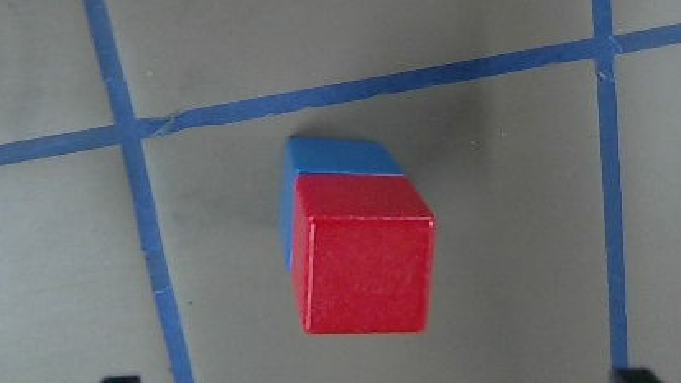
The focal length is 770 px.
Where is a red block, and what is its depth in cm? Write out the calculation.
Location: (364, 232)
Edge pixels: (362, 176), (362, 332)
Span in the image = 332 - 176 = 156 px
Real span: about 6.3 cm
Depth = focal length * real span / span in the image = 770 * 6.3 / 156 = 31.1 cm
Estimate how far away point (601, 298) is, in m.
0.41
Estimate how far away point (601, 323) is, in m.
0.42
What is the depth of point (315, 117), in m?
0.37
